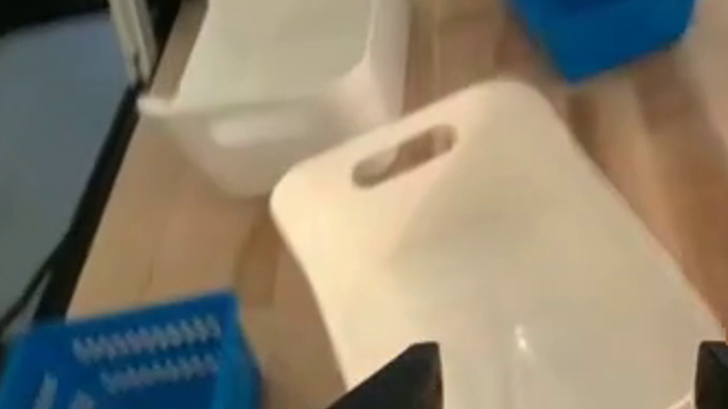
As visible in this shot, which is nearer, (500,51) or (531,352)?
(531,352)

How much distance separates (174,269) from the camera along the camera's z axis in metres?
0.46

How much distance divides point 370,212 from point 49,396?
0.18 m

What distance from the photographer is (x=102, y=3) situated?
2.424 ft

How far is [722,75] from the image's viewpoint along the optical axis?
16.64 inches

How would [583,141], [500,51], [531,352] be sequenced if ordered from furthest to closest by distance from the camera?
1. [500,51]
2. [583,141]
3. [531,352]

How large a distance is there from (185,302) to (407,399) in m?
0.29

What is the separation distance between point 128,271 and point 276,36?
0.21 meters

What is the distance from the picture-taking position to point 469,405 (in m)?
0.34

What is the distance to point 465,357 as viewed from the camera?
1.160 ft

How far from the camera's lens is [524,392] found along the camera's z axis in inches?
12.97

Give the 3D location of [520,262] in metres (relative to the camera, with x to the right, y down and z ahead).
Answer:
(0.086, 0.032, 0.380)

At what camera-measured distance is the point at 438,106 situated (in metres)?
0.36

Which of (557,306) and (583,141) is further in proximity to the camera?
(583,141)

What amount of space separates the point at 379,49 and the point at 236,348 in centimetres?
19.4

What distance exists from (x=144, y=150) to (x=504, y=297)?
308 mm

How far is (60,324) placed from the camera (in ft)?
1.25

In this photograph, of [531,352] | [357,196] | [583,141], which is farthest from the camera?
[583,141]

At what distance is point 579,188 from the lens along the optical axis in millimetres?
325

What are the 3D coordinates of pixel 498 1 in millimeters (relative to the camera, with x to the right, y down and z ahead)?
(104, -156, 547)

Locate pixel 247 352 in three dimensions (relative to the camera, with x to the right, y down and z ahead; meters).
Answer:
(-0.055, 0.073, 0.360)

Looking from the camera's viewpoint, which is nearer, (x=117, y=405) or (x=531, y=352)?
(x=531, y=352)

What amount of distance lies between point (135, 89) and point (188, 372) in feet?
1.00
